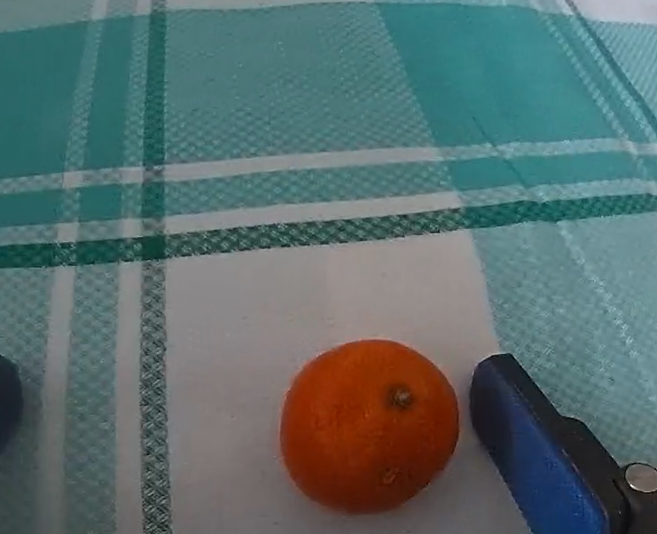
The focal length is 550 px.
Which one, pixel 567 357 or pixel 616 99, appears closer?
pixel 567 357

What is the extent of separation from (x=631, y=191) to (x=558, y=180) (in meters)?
0.028

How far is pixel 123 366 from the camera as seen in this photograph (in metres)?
0.112

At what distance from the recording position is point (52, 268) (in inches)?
4.75

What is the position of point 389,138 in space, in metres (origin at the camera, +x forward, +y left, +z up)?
(0.152, -0.018, 0.036)

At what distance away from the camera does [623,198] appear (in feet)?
0.498

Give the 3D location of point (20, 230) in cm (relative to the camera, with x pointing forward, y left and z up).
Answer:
(12.4, 7.8, 0.8)

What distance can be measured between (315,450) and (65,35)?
0.160 meters

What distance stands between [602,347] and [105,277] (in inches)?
4.86

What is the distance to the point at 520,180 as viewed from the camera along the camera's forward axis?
150 mm

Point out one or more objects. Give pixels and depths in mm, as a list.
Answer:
- orange mandarin (371, 435): 90 mm

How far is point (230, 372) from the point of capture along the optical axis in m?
0.115

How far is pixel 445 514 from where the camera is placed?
104 mm

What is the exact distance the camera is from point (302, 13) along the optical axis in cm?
17.9

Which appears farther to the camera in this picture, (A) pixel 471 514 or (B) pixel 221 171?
(B) pixel 221 171

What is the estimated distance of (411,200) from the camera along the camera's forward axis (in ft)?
0.466

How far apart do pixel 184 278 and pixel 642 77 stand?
0.190 metres

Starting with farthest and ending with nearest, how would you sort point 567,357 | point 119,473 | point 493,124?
point 493,124, point 567,357, point 119,473
